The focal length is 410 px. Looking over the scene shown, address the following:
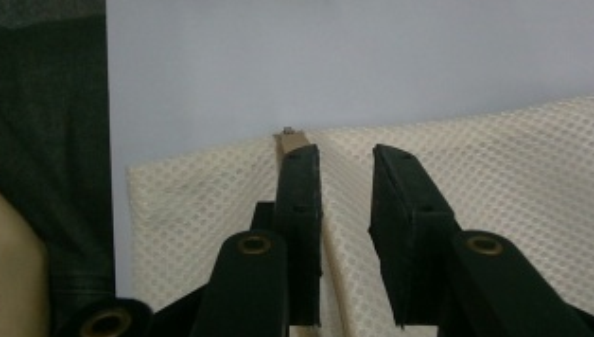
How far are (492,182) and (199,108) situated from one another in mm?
132

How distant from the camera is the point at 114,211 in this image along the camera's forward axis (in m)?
0.17

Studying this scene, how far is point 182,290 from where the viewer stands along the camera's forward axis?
0.518 feet

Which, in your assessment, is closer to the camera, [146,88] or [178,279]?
[178,279]

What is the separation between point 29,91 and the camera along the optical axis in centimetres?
25.3

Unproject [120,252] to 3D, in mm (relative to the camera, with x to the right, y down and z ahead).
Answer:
(-68, 33, 163)

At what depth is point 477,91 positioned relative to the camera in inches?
7.69

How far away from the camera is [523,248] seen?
0.17 m

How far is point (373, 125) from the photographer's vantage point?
0.18 metres

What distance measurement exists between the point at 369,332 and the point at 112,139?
0.419ft

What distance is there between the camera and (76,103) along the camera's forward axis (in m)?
0.26

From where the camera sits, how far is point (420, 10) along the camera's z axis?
0.669ft

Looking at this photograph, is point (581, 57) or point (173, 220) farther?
point (581, 57)

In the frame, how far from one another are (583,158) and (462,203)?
55mm

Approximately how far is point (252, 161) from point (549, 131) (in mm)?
129

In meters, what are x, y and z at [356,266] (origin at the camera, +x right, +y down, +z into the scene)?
(0.022, 0.036, 0.155)

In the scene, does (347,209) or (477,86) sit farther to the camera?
(477,86)

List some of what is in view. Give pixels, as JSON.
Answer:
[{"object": "mesh bag", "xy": [572, 201]}]
